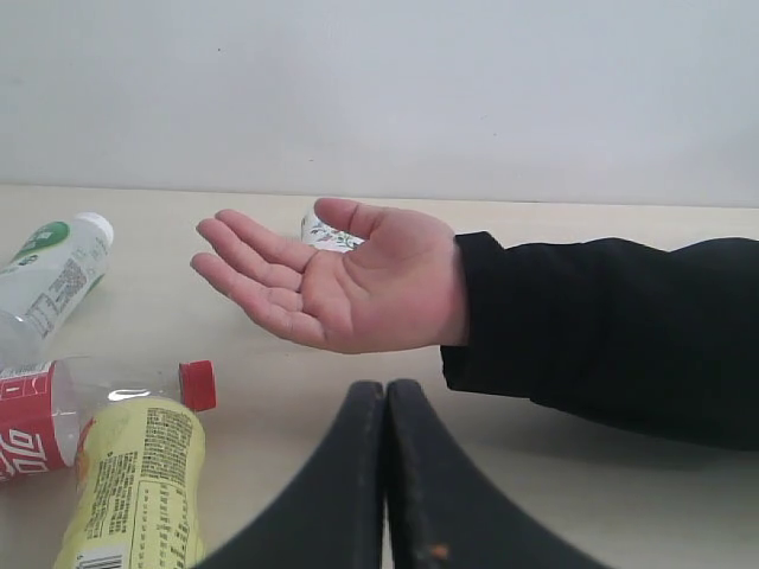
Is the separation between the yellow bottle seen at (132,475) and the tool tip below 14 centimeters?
nope
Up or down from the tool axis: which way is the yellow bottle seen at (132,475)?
down
